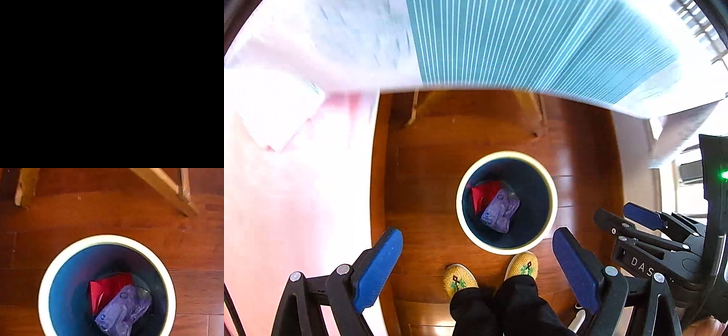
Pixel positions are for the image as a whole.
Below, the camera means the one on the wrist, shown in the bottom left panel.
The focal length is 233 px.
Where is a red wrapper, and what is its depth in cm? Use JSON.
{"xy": [107, 289], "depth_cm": 57.6}
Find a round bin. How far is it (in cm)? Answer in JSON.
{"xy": [44, 302], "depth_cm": 39.8}
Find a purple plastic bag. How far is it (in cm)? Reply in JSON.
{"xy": [121, 317], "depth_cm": 54.8}
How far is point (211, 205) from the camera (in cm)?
62.4
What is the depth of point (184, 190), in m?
0.485
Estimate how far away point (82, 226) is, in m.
0.650
